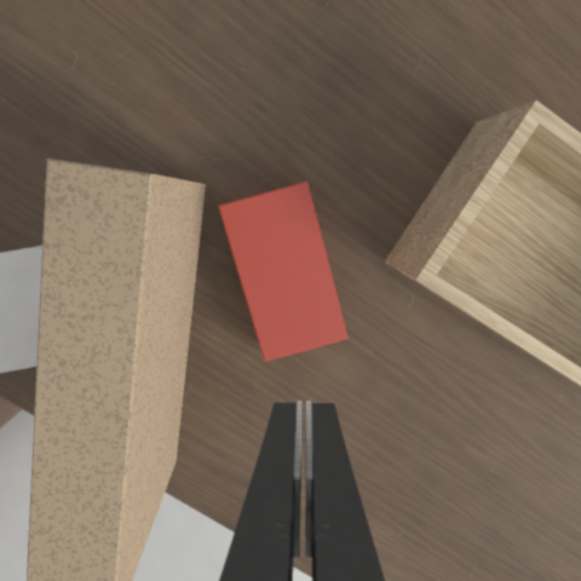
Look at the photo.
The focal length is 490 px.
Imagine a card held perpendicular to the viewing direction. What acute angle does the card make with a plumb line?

79°

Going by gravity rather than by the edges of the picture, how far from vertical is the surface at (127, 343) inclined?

90°

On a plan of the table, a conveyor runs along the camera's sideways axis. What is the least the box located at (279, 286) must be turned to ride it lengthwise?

75°

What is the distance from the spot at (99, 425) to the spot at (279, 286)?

13.1 cm

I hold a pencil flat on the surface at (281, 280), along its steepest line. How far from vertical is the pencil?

90°

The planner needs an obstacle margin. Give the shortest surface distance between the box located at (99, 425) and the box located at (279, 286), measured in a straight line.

1.1 cm

